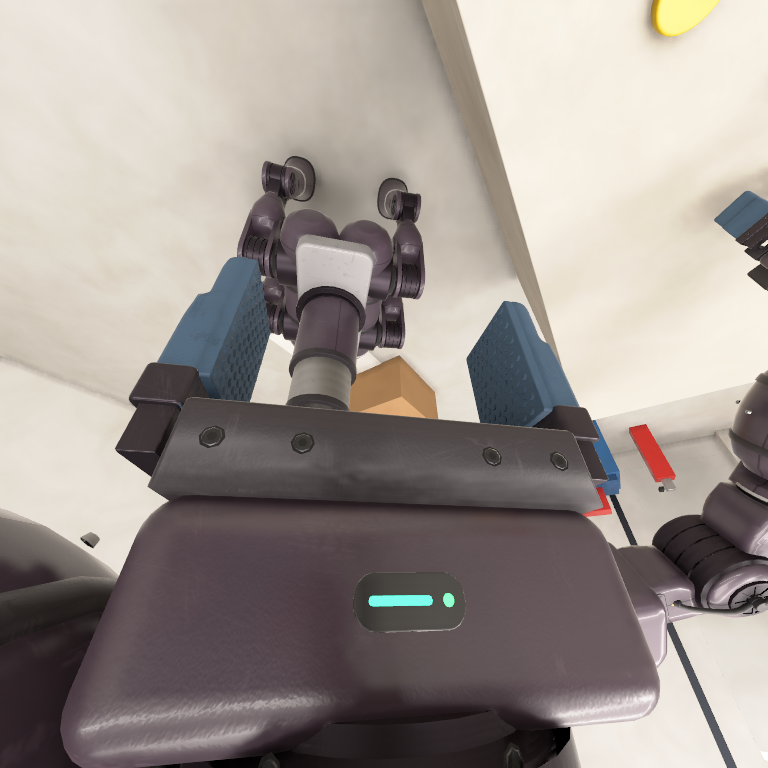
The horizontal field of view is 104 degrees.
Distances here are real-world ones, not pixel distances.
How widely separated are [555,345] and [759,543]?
438 mm

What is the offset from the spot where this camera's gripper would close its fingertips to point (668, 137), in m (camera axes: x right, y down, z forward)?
(0.358, -0.280, 0.243)

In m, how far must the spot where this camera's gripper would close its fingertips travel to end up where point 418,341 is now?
1.71

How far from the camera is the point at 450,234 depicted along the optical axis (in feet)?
4.16

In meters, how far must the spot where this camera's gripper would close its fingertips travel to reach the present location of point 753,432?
0.50

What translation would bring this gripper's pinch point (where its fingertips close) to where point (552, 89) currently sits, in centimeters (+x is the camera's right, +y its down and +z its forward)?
(19.2, -30.4, 20.7)

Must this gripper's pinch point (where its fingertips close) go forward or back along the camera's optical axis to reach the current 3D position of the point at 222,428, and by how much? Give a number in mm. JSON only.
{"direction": "back", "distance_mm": 67}

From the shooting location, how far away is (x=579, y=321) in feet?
2.04

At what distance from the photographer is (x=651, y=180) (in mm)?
410

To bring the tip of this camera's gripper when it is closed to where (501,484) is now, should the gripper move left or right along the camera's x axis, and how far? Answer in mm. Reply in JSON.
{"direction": "right", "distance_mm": 28}

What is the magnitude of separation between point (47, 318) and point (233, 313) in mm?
2404

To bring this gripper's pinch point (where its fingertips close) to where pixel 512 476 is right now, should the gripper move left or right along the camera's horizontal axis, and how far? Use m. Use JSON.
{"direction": "right", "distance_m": 0.031}

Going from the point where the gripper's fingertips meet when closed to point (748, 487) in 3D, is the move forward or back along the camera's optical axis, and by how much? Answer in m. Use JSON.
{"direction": "forward", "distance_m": 0.241}

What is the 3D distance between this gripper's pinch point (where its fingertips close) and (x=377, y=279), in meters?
0.72

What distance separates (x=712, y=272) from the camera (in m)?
0.53

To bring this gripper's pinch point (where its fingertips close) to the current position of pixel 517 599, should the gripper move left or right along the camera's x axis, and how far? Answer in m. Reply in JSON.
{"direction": "right", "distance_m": 0.025}

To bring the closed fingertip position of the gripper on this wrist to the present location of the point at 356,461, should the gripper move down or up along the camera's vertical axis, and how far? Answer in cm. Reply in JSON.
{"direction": "down", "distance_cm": 4.5}

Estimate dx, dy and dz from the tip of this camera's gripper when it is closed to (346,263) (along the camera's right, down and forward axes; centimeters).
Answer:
(-9.0, -26.4, 59.1)

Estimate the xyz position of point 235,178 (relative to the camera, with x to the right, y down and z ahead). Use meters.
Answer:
(-0.548, -0.758, 1.092)

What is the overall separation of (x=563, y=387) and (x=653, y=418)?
3.46 meters
